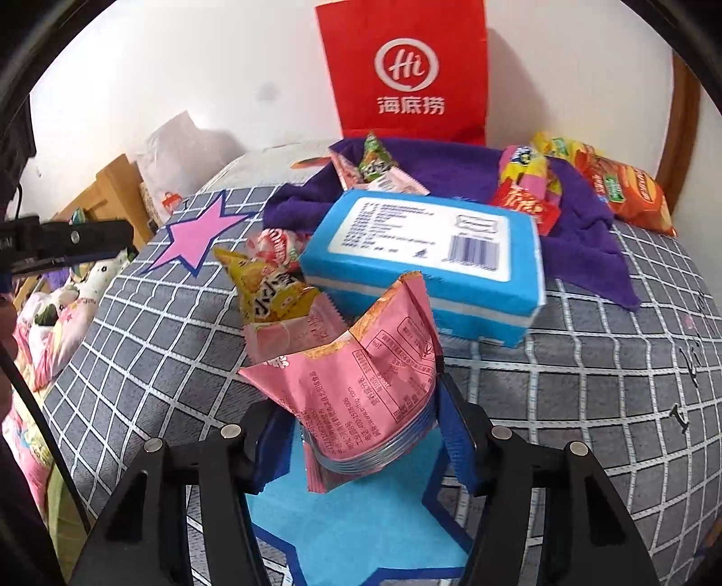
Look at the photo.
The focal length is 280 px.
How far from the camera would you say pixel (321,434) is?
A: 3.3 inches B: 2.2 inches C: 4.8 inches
A
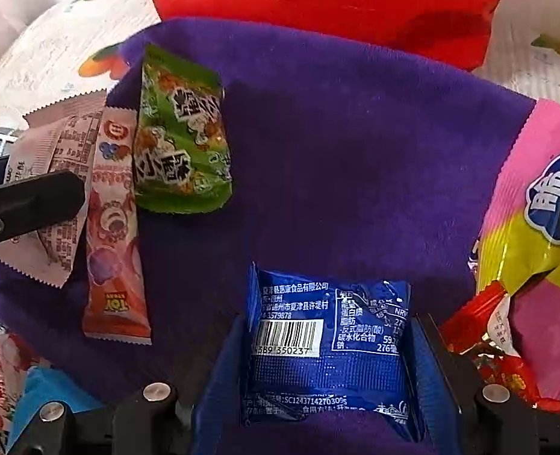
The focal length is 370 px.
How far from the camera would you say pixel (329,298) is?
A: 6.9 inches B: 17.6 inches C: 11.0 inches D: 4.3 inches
D
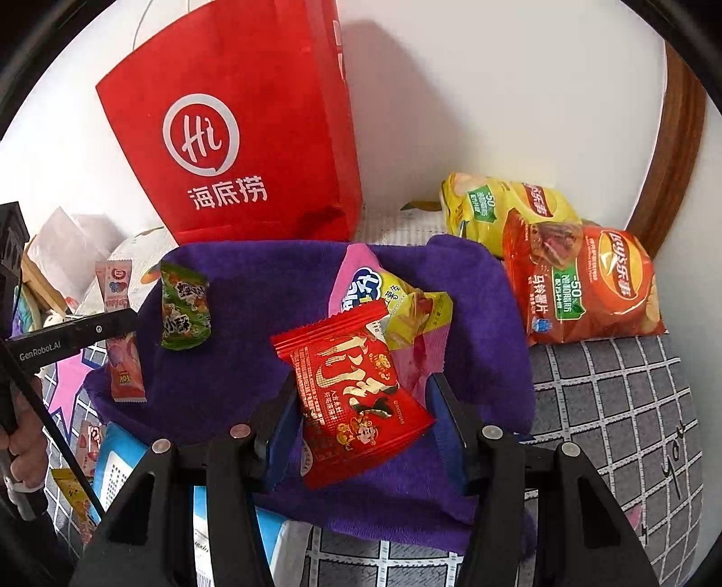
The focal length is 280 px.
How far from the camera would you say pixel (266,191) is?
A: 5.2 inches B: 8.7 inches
B
